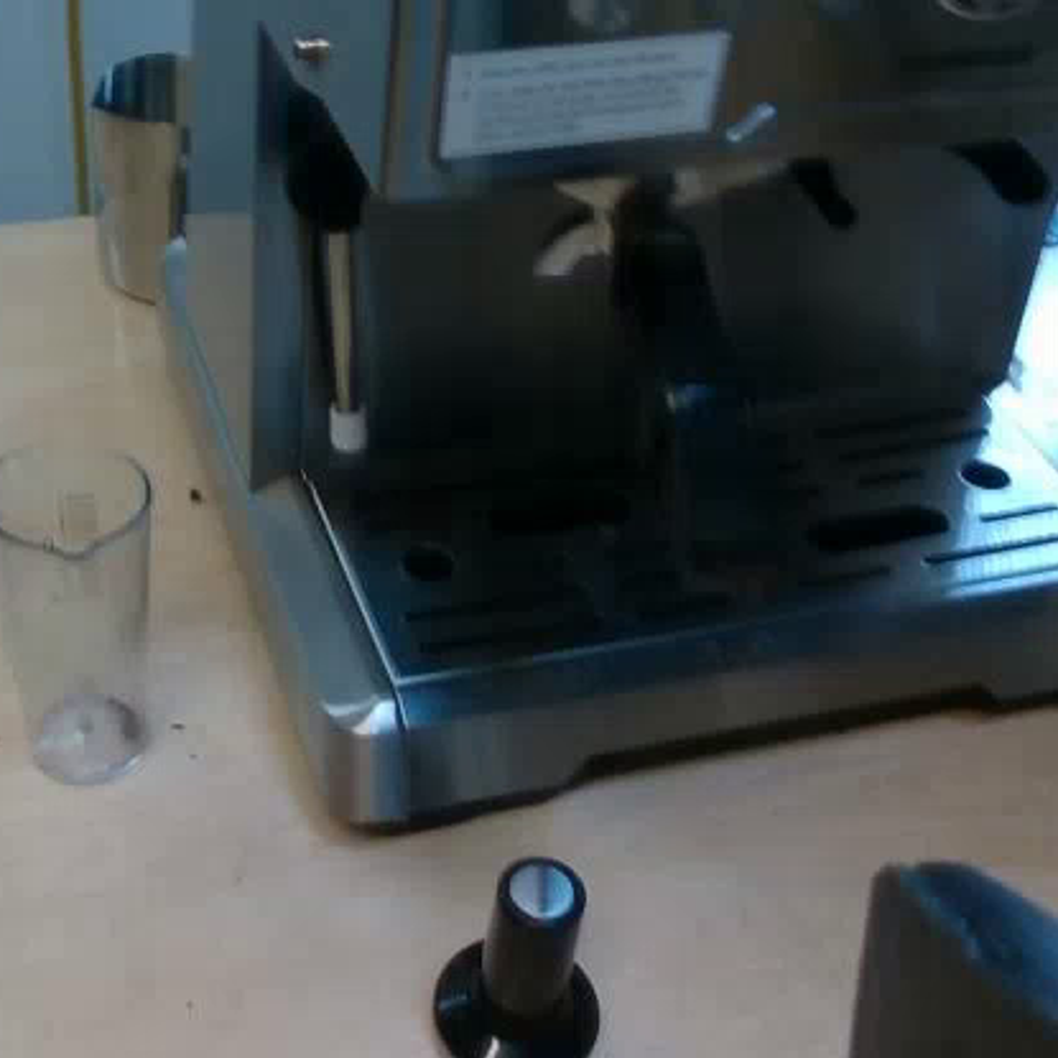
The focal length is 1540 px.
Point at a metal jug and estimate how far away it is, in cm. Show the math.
Pixel: (133, 166)
Edges: (137, 57), (137, 299)
Size in pixels = 299 - 57 = 242 px
Actual size ~ 10.6 cm
Distance = focal length * actual size / size in pixels = 1540 * 10.6 / 242 = 67.5 cm
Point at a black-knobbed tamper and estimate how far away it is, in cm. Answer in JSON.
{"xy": [521, 982], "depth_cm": 43.5}
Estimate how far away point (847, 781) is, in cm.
54.6
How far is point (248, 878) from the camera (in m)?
0.50
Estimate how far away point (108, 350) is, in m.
0.70
